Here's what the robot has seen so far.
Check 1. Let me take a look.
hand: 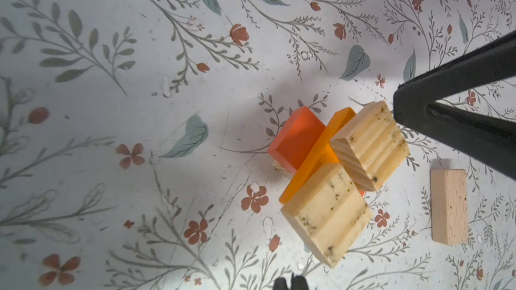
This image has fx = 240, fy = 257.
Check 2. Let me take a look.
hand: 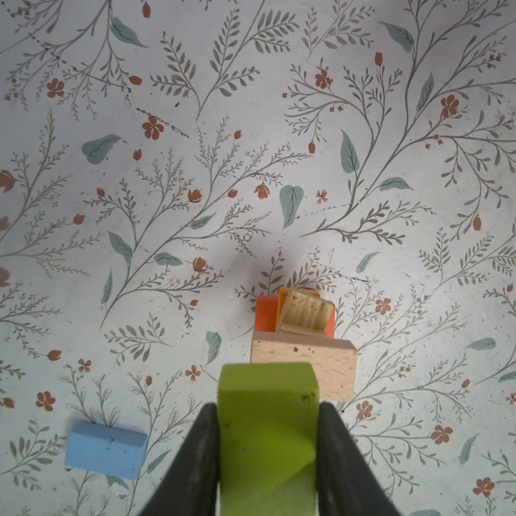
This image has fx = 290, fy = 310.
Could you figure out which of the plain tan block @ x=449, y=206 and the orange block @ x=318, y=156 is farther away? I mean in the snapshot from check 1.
the plain tan block
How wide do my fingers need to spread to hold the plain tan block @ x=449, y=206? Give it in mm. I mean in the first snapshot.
31 mm
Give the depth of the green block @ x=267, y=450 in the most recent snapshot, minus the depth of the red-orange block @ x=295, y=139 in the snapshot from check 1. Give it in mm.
-42 mm
